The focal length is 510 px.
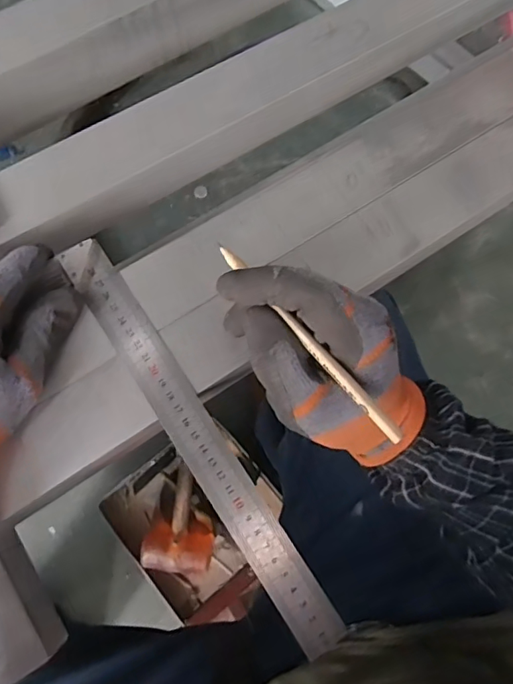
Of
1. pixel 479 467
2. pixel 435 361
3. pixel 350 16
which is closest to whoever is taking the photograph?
pixel 479 467

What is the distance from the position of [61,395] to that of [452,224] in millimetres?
303

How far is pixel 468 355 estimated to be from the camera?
1.026 metres

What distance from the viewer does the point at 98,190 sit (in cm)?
38.1

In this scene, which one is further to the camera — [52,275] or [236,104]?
[236,104]

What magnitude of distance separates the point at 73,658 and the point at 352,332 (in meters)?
0.385

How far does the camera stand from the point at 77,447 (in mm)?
328

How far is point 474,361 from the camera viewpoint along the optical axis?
3.373ft

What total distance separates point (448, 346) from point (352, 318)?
80.0 centimetres

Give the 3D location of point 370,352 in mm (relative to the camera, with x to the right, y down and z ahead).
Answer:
(62, 6, 282)

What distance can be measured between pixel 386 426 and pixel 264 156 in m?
0.936

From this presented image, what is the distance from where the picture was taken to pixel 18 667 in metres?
0.352

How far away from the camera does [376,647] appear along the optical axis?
39.3cm

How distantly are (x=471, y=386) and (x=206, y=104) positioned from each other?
812mm

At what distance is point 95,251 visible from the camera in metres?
0.346

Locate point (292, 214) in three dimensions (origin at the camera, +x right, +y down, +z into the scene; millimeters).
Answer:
(26, -93, 371)

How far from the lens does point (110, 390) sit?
1.100 feet

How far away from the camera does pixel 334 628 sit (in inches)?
12.27

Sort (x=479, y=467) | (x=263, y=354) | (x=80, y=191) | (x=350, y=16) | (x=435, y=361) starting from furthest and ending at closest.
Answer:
(x=435, y=361) > (x=350, y=16) > (x=80, y=191) > (x=479, y=467) > (x=263, y=354)

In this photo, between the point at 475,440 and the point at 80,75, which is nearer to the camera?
the point at 475,440

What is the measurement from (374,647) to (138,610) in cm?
61.1

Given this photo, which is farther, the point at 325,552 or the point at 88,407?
the point at 325,552

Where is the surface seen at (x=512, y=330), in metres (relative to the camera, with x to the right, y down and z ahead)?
(0.530, -0.024, 1.068)
